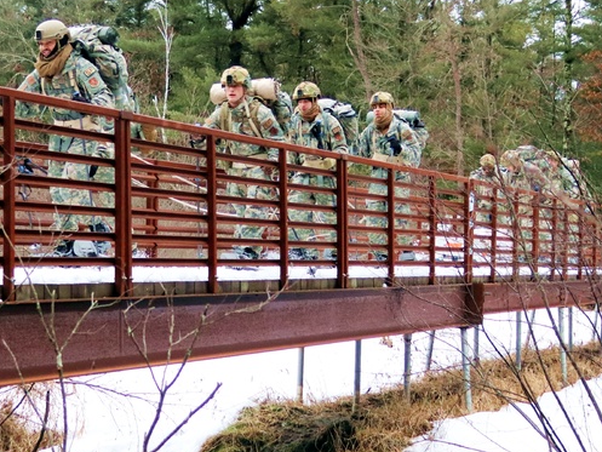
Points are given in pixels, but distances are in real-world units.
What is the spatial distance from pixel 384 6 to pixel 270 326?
23.1m

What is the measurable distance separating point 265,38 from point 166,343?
21.8 meters

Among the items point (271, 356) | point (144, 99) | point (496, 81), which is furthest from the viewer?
point (496, 81)

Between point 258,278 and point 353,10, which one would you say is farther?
point 353,10

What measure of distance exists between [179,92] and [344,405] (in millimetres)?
13936

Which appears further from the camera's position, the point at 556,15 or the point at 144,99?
the point at 556,15

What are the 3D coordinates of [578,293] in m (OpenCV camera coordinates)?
(4.55, 1.13, 17.80)

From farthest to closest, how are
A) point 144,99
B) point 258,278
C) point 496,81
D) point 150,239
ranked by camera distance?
point 496,81 → point 144,99 → point 258,278 → point 150,239

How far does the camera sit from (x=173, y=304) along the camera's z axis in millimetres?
7575

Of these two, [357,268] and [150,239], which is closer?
[150,239]

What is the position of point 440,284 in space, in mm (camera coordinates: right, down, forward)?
(1626, 689, 12505)

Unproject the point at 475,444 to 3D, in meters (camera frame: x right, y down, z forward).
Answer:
(2.16, 2.73, 13.26)

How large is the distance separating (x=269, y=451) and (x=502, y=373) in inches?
180

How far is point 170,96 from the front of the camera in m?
28.2

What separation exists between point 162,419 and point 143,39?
1496 centimetres

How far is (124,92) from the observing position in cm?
986

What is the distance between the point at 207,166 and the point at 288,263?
1448mm

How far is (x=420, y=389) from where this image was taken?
1554cm

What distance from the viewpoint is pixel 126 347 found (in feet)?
22.6

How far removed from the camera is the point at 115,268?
268 inches

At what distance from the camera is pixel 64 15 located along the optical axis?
26.1 metres

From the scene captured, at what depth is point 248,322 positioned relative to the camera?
8.51 metres

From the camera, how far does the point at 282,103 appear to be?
41.0 feet
